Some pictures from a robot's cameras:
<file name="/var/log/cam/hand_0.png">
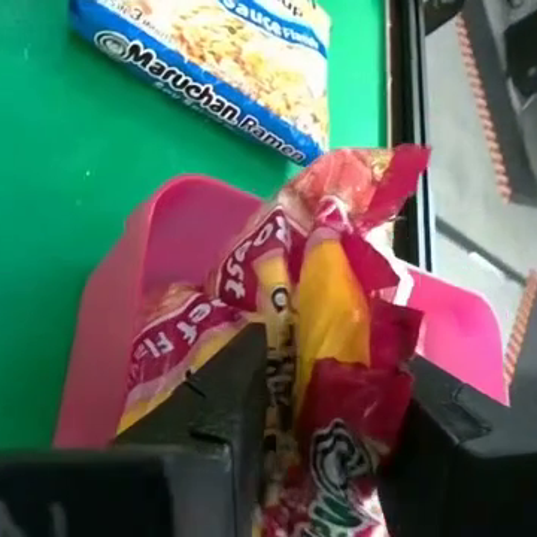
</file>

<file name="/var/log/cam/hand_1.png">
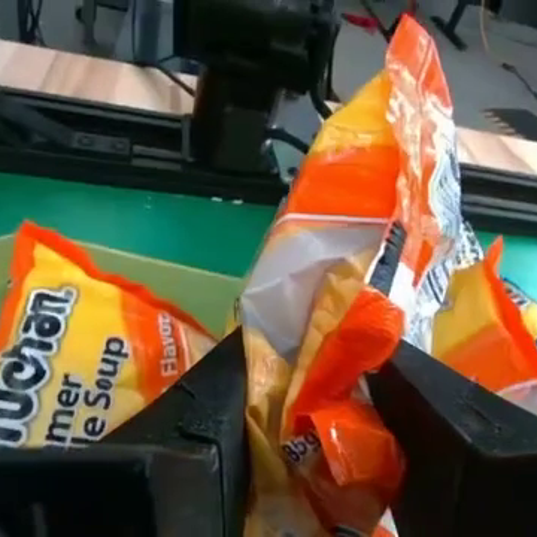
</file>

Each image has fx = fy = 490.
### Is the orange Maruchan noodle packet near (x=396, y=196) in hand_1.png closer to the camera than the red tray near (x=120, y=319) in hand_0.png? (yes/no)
yes

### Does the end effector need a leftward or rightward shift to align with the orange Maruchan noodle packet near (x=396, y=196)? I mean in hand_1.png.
right

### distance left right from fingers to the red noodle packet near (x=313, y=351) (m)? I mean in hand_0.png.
left by 0.003 metres

